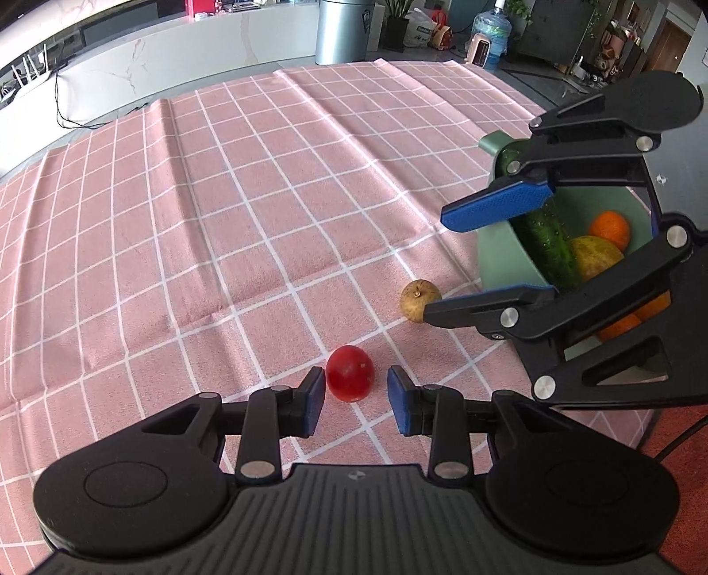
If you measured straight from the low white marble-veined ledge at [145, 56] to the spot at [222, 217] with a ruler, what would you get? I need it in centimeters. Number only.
139.6

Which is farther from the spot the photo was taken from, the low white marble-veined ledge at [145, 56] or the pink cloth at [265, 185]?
low white marble-veined ledge

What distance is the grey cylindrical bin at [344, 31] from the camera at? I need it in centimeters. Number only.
110.2

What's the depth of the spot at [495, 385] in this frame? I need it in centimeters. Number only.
19.0

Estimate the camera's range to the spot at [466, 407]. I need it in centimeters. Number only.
9.9

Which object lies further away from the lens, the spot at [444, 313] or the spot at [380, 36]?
spot at [380, 36]

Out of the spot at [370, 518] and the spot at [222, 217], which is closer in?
spot at [370, 518]

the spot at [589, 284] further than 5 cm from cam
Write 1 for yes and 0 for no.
1

